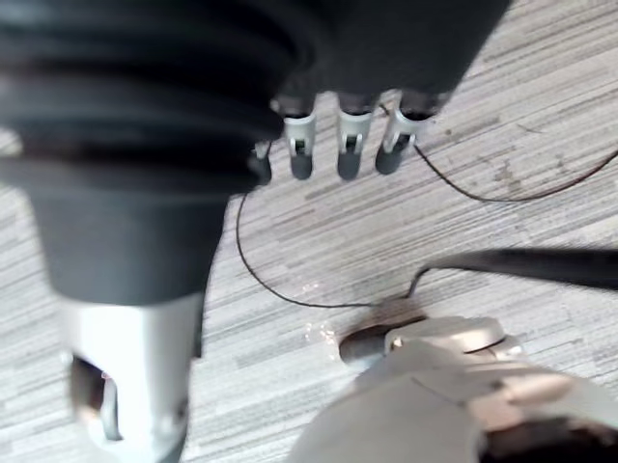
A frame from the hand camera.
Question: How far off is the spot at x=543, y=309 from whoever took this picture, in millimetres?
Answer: 532 mm

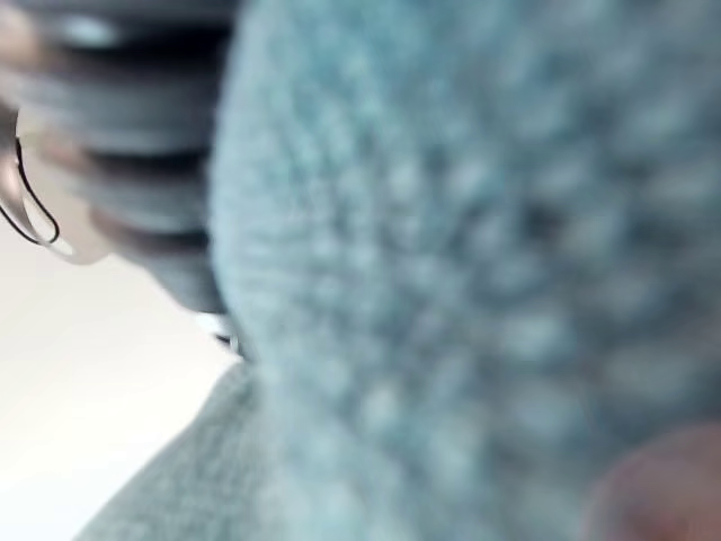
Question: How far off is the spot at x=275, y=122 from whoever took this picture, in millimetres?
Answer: 46 mm

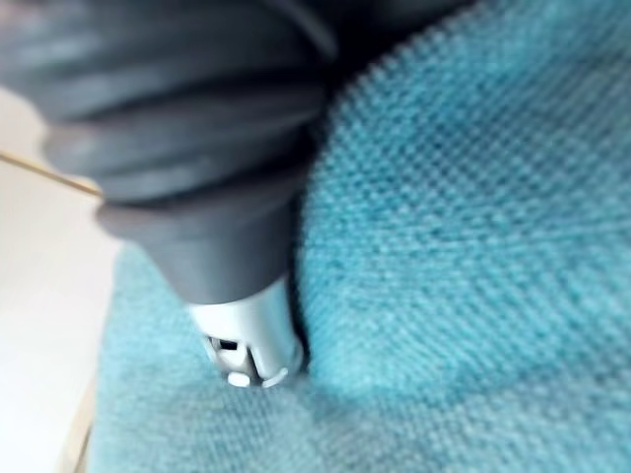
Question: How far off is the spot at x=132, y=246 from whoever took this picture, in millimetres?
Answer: 136 mm

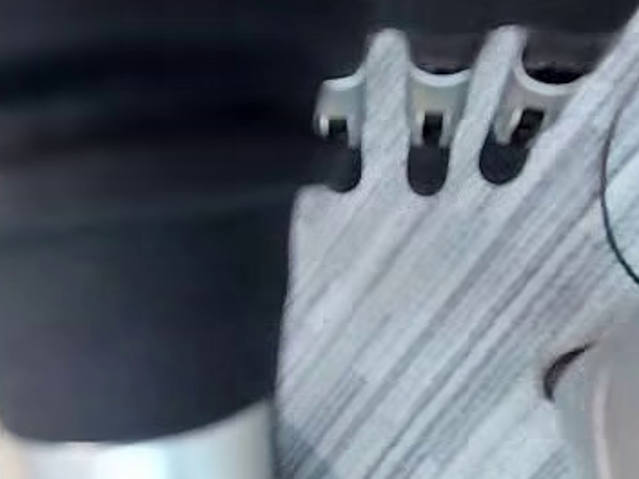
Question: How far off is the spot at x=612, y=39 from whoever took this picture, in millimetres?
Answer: 86 mm

